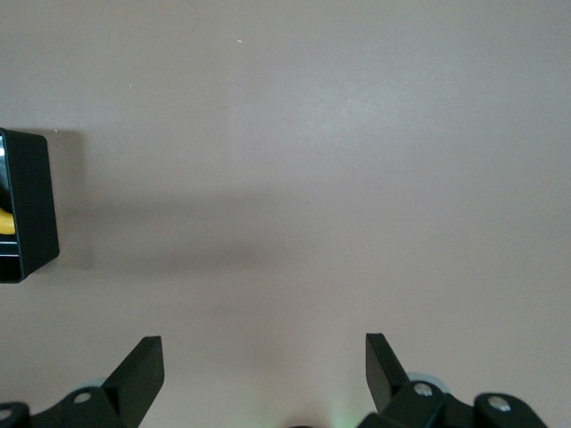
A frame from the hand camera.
<question>Any box in view? Write 1 for yes and 0 for no.</question>
<answer>1</answer>
<question>In this picture, how far from the camera is pixel (366,99) (cm)?</question>
<answer>Looks like 57.7 centimeters.</answer>
<question>How far away from the viewer does pixel (454,180) sit (cm)?</question>
<answer>Roughly 59.9 centimeters.</answer>
